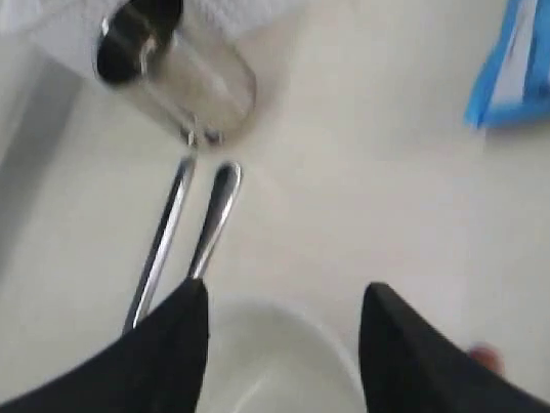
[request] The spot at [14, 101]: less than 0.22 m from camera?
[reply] No.
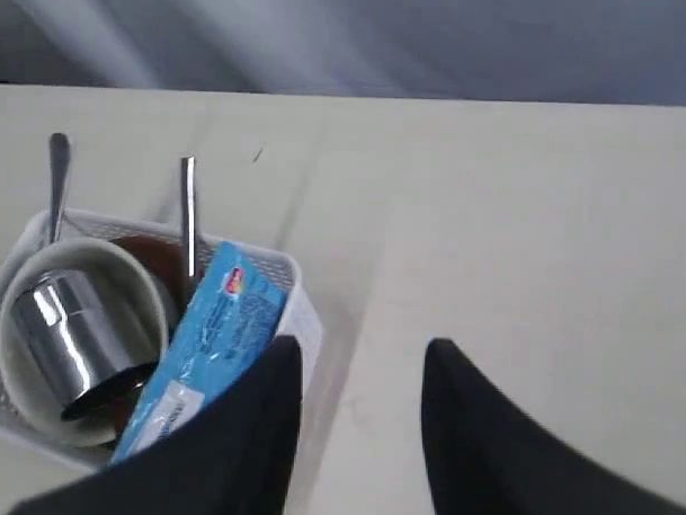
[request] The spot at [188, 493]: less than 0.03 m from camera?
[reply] No.
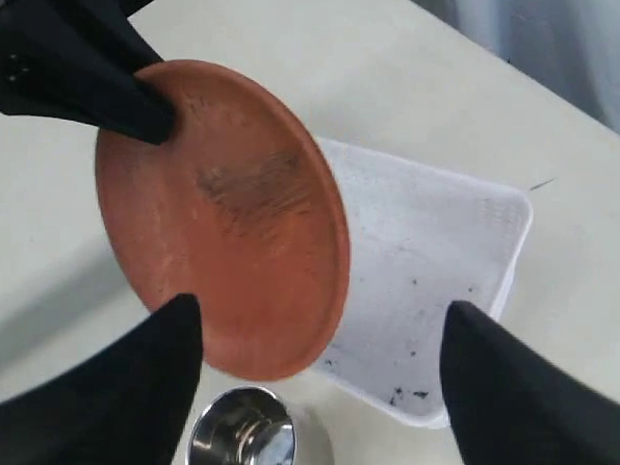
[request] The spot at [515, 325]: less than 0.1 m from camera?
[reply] No.
